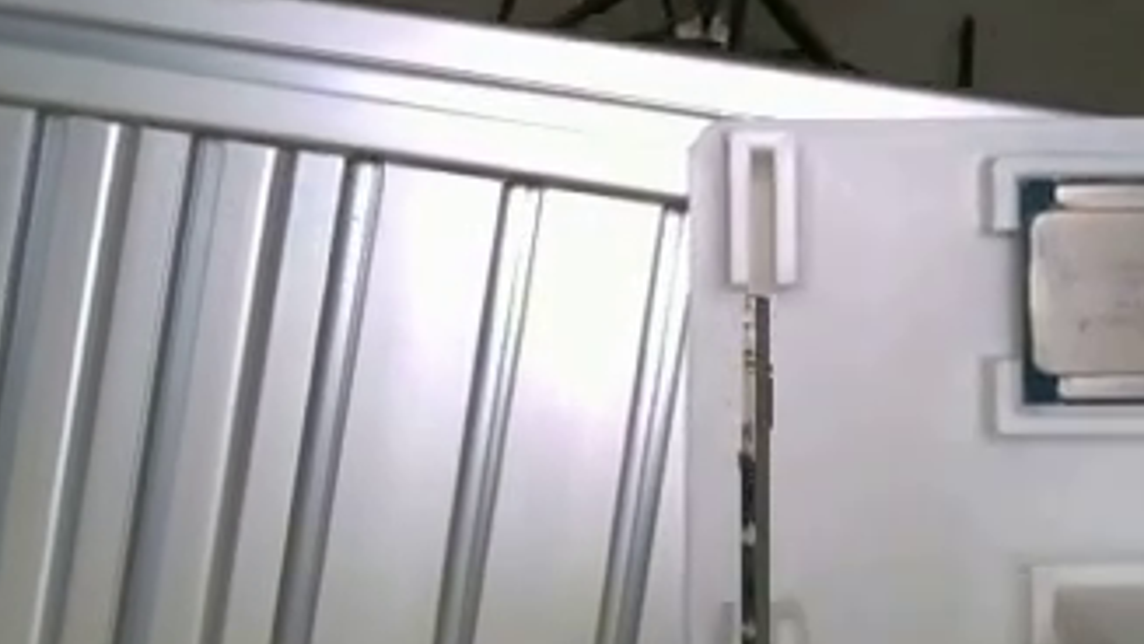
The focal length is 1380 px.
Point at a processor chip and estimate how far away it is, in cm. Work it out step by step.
Position in the image: (1121, 309)
Edge pixels: (1119, 183), (1119, 404)
Span in the image = 404 - 183 = 221 px
Physical span ≈ 5.1 cm
Distance from the camera = focal length · physical span / span in the image = 1380 · 5.1 / 221 = 31.8 cm
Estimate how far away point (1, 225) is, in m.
0.341
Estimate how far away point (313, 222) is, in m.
0.341
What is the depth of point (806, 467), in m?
0.327
